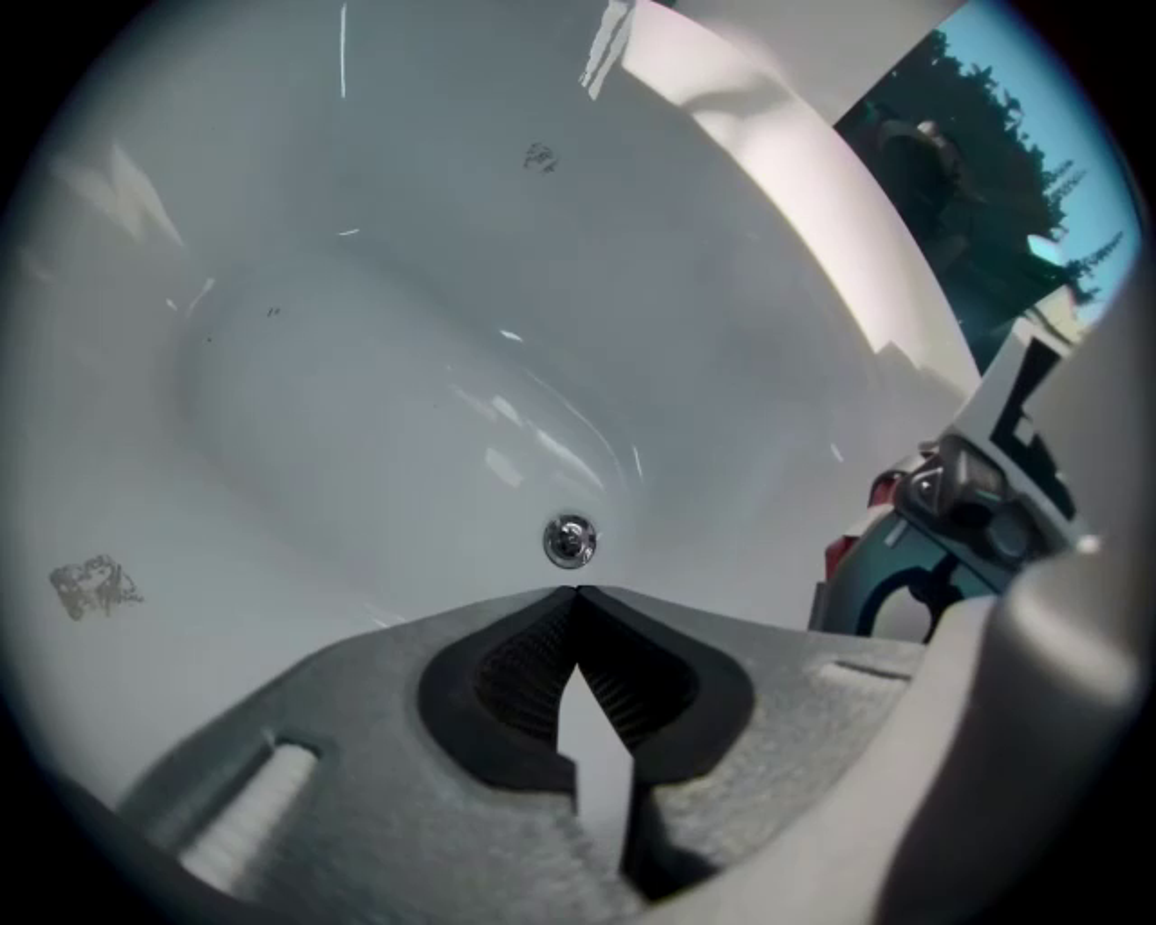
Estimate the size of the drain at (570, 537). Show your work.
Physical span ≈ 6.5 cm
Opposite edges: (570, 515), (570, 568)
Span in the image = 568 - 515 = 53 px
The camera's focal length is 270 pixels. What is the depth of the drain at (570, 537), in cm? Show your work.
Depth = focal length * physical span / span in the image = 270 * 6.5 / 53 = 33.1 cm
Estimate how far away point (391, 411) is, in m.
0.286
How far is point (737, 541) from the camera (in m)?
0.286
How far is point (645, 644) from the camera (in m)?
0.068
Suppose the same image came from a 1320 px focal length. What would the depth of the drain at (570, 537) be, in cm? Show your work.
Depth = focal length * physical span / span in the image = 1320 * 6.5 / 53 = 161.9 cm
